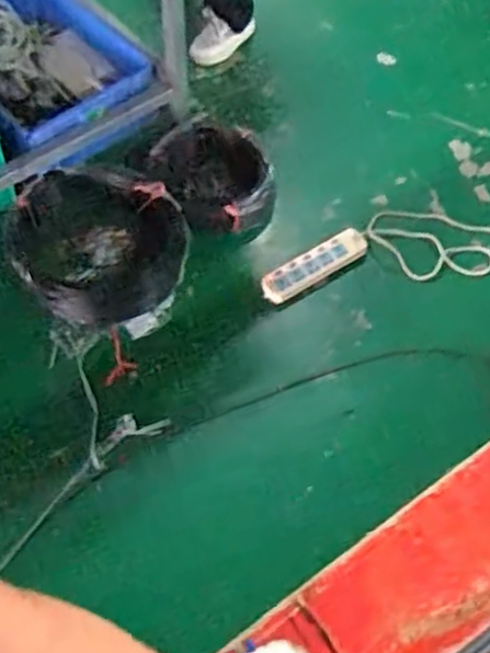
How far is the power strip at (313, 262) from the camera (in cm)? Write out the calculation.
Edge pixels: (262, 296), (366, 239)
Physical size: about 29.8 cm
Size in pixels = sqrt((366 - 262)^2 + (296 - 239)^2) = 119 px
Focal length: about 740 px
Distance from the camera = focal length * physical size / size in pixels = 740 * 29.8 / 119 = 185.3 cm
